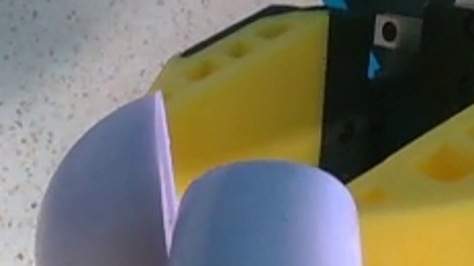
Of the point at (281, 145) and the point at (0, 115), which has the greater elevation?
point at (281, 145)
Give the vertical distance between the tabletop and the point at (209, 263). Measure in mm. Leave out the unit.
178
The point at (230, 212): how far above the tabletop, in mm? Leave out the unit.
179
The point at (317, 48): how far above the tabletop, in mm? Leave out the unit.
144
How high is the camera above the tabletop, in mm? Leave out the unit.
222
